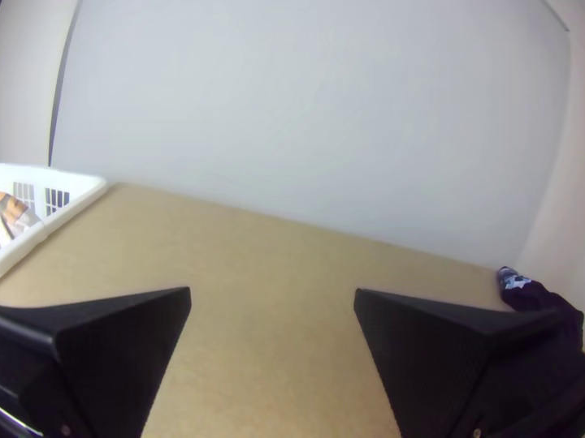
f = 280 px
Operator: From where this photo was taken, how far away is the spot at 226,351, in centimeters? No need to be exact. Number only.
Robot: 22
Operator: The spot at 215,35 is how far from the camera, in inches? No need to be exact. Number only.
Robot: 23
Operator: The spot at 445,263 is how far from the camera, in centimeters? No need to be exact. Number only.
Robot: 58
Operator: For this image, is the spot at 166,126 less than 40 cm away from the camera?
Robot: No
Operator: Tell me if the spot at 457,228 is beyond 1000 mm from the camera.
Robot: No
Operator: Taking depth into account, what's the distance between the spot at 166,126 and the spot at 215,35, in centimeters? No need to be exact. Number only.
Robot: 27
